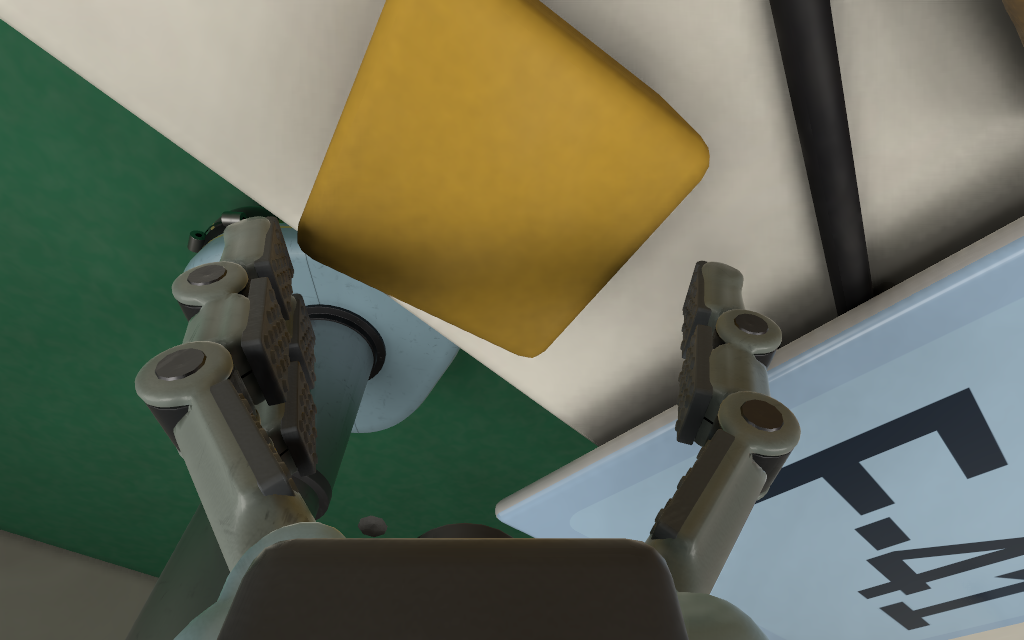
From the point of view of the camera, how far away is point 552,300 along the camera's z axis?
0.487 feet

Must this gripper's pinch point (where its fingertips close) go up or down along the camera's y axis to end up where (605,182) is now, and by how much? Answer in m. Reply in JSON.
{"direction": "up", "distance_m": 0.025}

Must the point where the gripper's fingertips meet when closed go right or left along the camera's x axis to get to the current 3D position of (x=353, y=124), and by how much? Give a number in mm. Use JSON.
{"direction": "left", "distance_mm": 34}

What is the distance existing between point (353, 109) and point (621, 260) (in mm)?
83

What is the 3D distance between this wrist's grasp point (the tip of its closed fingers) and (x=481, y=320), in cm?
1.5

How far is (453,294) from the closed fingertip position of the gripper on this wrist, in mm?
13

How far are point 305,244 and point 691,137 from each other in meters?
0.110

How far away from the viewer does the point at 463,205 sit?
12.8 centimetres

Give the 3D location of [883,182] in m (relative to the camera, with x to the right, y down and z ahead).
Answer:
(0.147, -0.055, 0.188)

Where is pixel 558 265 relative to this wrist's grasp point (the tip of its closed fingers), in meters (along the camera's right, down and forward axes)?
(0.019, -0.005, -0.005)

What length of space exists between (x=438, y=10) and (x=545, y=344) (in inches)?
3.92

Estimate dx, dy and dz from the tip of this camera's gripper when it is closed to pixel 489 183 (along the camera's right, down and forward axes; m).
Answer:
(-0.001, -0.025, -0.021)

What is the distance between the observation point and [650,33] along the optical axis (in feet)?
0.510

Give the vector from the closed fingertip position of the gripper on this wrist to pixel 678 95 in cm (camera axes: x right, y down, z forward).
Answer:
(6.4, -6.8, 2.2)

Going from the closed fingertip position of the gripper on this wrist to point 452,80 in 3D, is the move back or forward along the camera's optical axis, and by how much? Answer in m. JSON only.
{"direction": "back", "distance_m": 0.036}

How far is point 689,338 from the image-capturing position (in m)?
0.128

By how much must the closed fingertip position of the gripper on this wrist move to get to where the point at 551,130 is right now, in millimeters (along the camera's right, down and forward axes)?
(15, -36, -29)

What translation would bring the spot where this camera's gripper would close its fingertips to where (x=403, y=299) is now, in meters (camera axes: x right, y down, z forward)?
(-0.029, 0.005, 0.004)

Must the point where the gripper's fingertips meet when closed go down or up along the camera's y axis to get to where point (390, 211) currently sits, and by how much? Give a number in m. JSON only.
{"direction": "up", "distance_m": 0.019}

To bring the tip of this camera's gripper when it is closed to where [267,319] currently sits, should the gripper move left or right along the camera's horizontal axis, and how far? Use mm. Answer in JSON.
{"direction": "left", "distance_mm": 46}
